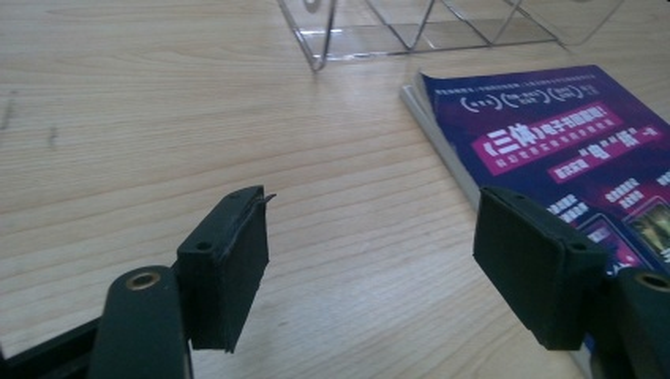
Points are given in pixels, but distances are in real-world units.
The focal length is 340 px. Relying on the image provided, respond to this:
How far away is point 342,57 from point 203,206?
0.490 ft

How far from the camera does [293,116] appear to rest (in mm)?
204

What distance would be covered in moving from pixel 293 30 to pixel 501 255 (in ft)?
0.756

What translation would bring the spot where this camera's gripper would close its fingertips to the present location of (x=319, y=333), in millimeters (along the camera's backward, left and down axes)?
(-23, 16, 50)

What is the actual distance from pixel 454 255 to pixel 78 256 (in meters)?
0.165

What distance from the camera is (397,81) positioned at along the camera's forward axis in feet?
0.786

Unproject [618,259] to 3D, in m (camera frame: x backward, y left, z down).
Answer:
(-0.166, -0.138, 0.034)

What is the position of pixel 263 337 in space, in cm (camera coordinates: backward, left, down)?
(-13.3, 2.8, 5.7)

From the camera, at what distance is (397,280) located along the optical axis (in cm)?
15.5

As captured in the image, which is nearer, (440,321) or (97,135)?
(440,321)

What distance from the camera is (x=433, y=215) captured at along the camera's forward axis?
17.8 cm

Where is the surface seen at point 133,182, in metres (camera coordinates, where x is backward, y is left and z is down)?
(-0.162, 0.096, -0.004)

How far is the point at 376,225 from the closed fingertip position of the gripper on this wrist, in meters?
0.058

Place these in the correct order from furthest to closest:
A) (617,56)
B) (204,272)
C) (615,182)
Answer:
1. (617,56)
2. (615,182)
3. (204,272)

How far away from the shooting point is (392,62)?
0.252 m

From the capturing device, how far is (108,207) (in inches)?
6.01

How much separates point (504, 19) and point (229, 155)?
0.976 ft

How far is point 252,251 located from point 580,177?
199 millimetres

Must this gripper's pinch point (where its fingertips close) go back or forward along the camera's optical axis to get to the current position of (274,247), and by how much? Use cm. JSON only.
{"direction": "forward", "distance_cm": 4.2}

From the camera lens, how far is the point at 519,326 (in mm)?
151

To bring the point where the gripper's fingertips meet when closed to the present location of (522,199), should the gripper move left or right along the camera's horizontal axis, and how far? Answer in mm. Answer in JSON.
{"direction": "right", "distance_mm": 38}

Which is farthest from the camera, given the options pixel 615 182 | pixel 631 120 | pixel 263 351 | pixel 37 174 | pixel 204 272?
pixel 631 120

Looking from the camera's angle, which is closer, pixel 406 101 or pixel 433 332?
pixel 433 332

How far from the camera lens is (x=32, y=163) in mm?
159

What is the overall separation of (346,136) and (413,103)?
0.052 meters

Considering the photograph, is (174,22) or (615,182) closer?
(615,182)

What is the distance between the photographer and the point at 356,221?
16.9 centimetres
